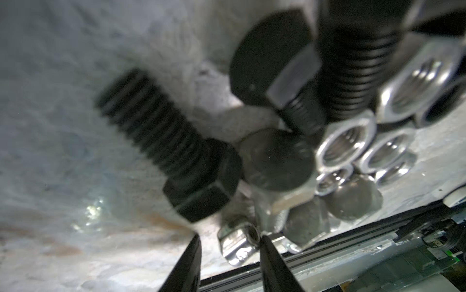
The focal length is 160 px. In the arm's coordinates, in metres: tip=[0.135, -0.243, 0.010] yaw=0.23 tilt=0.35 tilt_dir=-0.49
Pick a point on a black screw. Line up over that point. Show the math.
Black screw: pixel (195, 160)
Going straight down, the gripper lands at: (228, 245)
Gap right in the picture ≈ -0.011 m
Gap up in the picture ≈ 0.071 m
Picture right, in the arm's axes = (cos(yaw), sin(yaw)) = (cos(0.23), sin(0.23)) = (0.974, 0.228)
Picture up, in the arm's axes = (-sin(yaw), cos(yaw)) = (-0.228, 0.974)
Move = gap right × picture right + gap up × picture up = -0.011 × (0.974, 0.228) + 0.071 × (-0.228, 0.974) = (-0.027, 0.067) m
Goal = tip + move = (0.135, -0.243) + (-0.027, 0.067) = (0.108, -0.176) m
Length of the move = √((-0.027)² + 0.067²) = 0.072 m
Lined up to begin with (within 0.02 m)? 0.072 ≥ 0.02, so no
